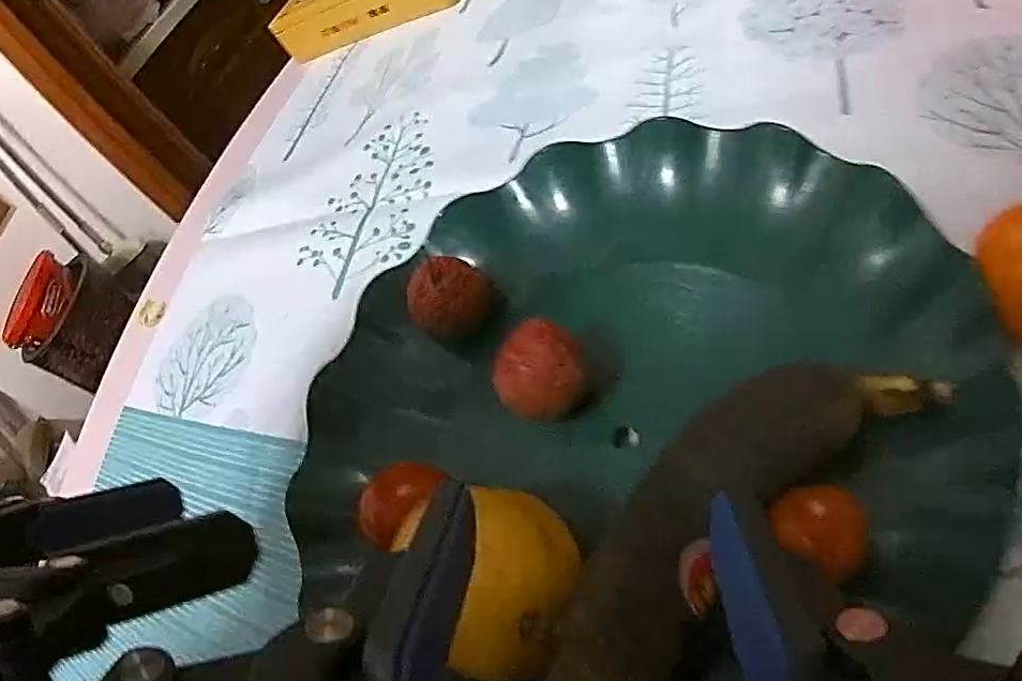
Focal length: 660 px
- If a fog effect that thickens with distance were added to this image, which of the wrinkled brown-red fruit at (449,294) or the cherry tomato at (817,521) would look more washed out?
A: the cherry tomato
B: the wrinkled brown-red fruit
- B
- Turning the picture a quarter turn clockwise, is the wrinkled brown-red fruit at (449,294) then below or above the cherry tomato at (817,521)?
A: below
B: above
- B
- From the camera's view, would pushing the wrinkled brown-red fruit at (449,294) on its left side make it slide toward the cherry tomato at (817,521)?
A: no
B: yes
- B
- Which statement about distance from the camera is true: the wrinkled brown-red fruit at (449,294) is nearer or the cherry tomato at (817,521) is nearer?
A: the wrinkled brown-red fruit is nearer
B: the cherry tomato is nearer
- B
